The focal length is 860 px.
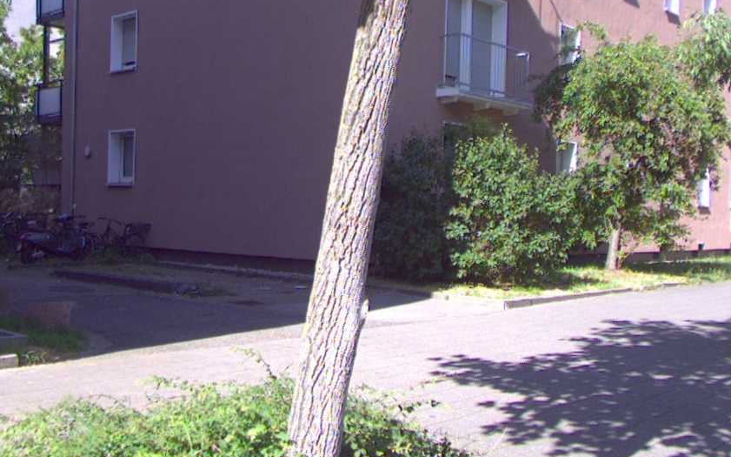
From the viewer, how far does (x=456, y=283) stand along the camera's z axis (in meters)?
15.3

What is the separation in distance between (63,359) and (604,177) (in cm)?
1499

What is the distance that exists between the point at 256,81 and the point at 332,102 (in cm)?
213

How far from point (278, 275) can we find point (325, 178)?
2039 mm

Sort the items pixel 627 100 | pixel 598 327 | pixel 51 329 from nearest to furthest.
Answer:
pixel 51 329
pixel 598 327
pixel 627 100

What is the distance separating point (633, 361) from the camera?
932cm

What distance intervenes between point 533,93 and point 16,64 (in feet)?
60.3

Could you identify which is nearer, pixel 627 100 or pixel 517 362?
pixel 517 362

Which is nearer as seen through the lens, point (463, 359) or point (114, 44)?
point (463, 359)

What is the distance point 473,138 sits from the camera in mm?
15572

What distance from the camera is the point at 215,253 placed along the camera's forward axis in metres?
18.9

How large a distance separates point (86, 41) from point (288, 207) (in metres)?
8.35

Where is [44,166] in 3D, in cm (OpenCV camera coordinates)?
(-905, -170, 2331)

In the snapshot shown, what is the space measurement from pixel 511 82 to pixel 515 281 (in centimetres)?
572

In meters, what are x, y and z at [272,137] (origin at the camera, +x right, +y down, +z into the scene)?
(-1.93, -1.78, 17.59)

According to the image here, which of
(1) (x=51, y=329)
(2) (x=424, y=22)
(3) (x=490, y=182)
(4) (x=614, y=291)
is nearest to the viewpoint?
(2) (x=424, y=22)

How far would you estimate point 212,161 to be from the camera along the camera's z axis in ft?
61.4

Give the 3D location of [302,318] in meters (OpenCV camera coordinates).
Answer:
(-0.84, 1.11, 11.21)

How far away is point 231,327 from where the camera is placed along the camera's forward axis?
33.0 feet

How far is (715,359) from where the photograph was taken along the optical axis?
972 centimetres

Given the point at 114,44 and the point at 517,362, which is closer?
the point at 517,362

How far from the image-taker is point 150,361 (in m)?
7.58

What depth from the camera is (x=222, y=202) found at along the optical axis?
1851 centimetres
